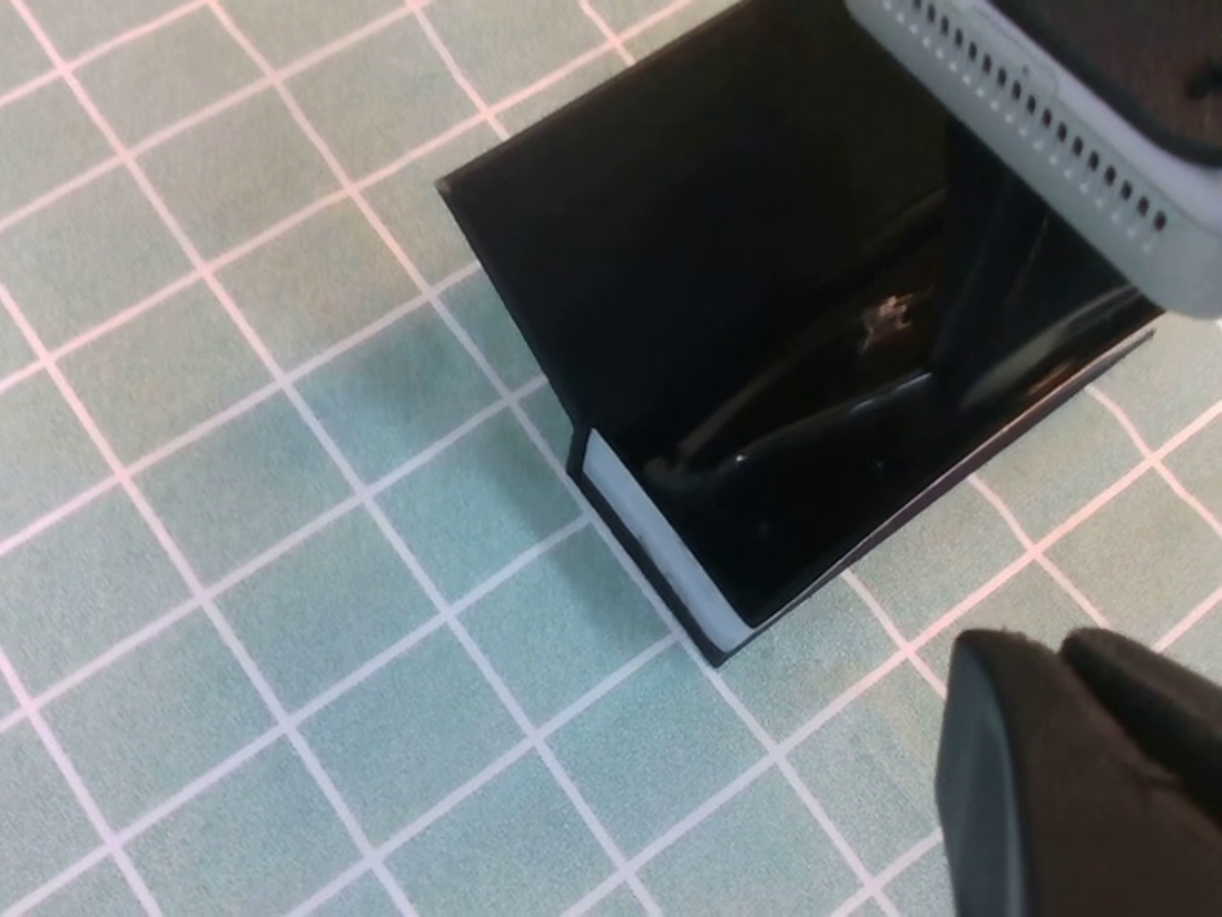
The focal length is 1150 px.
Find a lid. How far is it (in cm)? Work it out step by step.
Position in the image: (652, 230)
Endpoints: (638, 66), (792, 326)
Span in pixels = sqrt((792 - 638)^2 + (326 - 66)^2) = 302 px
Physical span: about 7.2 cm
Depth = focal length * physical span / span in pixels = 1150 * 7.2 / 302 = 27.4 cm
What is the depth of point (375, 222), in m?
0.338
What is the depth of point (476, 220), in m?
0.270
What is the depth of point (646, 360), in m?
0.272
